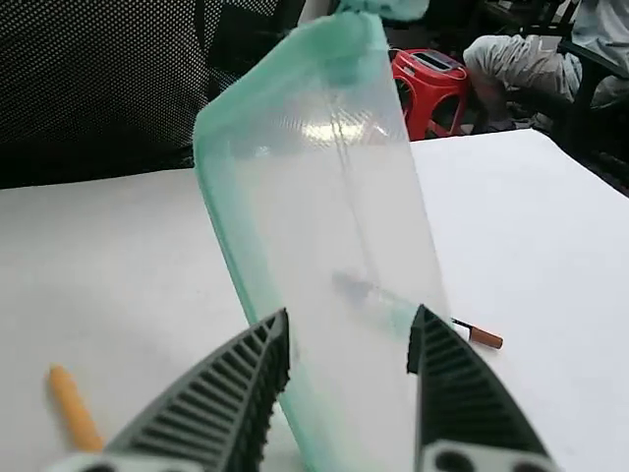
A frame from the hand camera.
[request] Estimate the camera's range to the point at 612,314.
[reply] 34.0 centimetres
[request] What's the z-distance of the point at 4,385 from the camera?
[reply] 25.8 centimetres
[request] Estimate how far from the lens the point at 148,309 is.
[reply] 30.3 centimetres
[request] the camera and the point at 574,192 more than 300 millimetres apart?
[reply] yep
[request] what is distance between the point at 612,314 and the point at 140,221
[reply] 37.5 centimetres
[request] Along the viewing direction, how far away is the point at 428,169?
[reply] 46.3 centimetres
